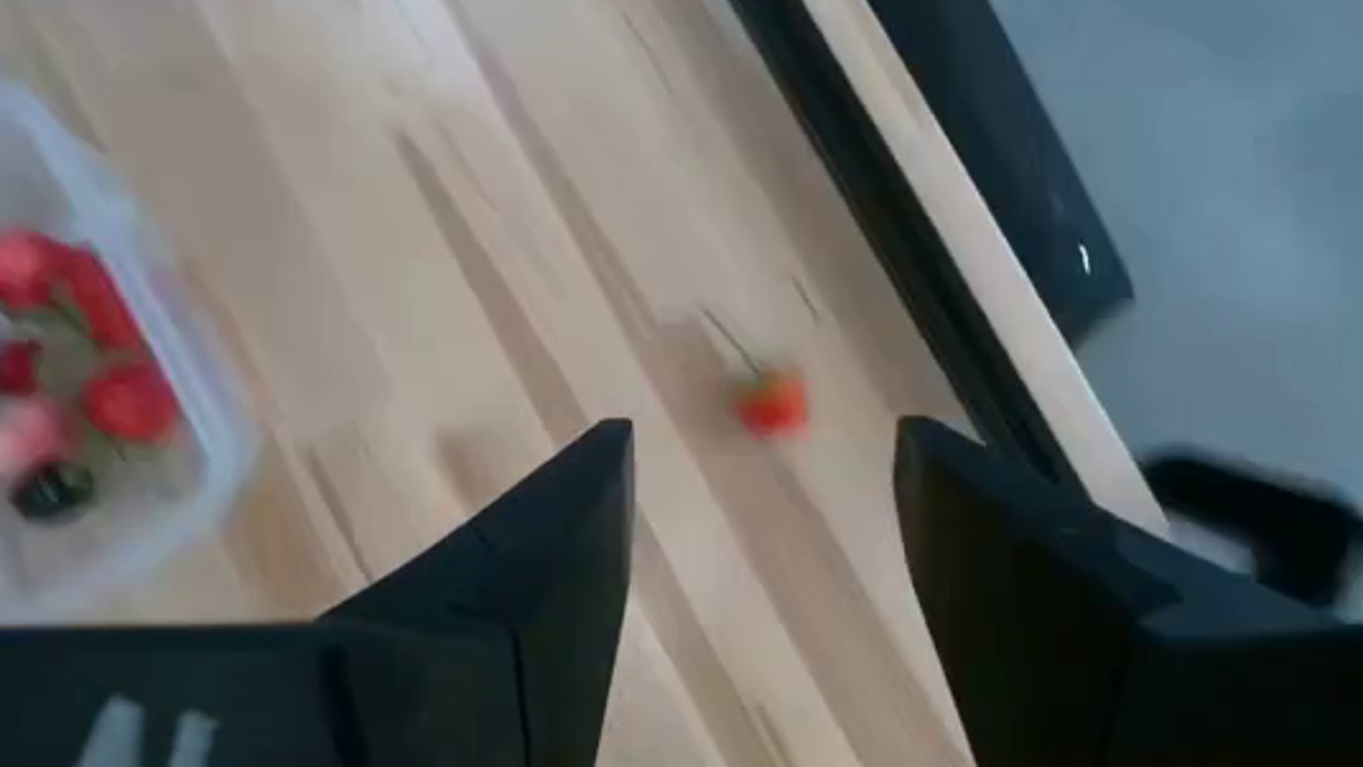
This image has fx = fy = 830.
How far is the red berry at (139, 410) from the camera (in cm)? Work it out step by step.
Real size ~ 3.1 cm
Edge pixels: (103, 374), (164, 435)
Apparent size = sqrt((164 - 103)**2 + (435 - 374)**2) = 86 px
Depth = focal length * real size / apparent size = 830 * 3.1 / 86 = 29.9 cm
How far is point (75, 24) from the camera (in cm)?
33.5
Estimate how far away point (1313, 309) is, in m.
1.129
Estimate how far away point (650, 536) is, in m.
0.316
